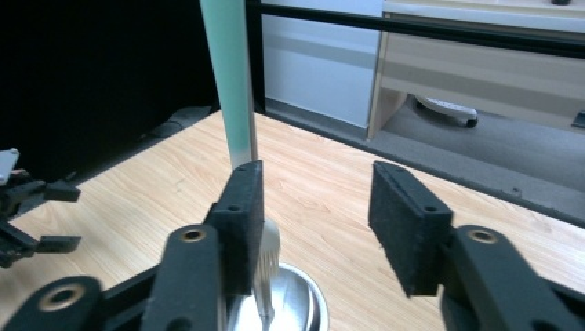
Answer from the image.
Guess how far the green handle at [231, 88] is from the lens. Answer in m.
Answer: 0.126 m
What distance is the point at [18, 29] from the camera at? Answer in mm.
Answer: 1104 mm
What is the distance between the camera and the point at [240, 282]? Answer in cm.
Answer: 8.0 cm
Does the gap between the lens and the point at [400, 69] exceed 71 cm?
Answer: Yes
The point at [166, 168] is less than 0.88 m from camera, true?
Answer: Yes
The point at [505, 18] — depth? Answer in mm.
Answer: 1083 mm
